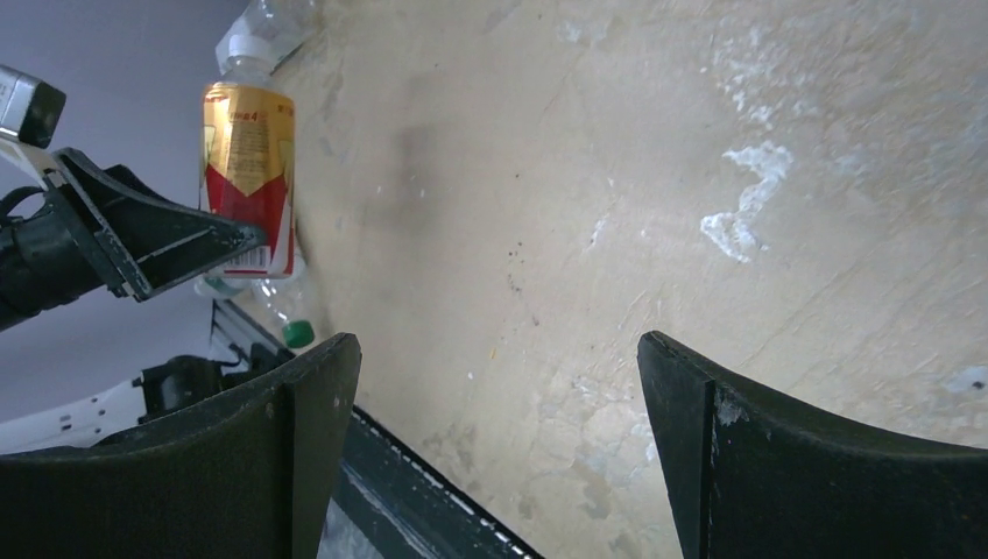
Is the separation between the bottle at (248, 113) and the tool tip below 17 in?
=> Yep.
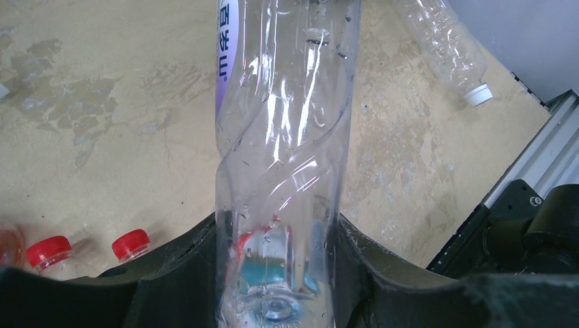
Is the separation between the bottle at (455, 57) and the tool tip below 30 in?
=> Yep.
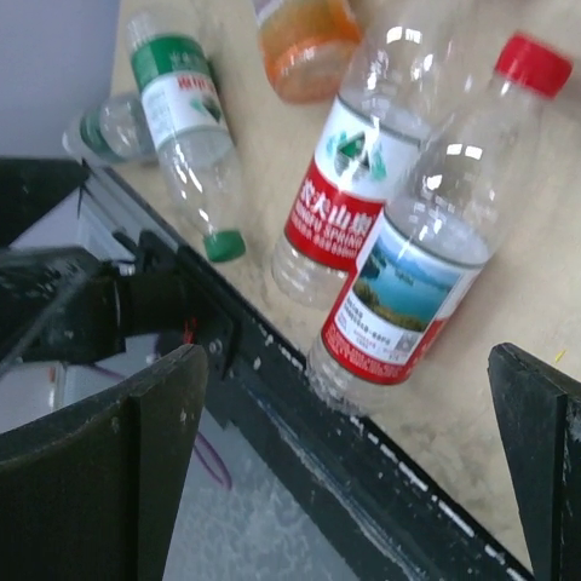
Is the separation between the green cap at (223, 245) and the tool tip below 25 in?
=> Yep.
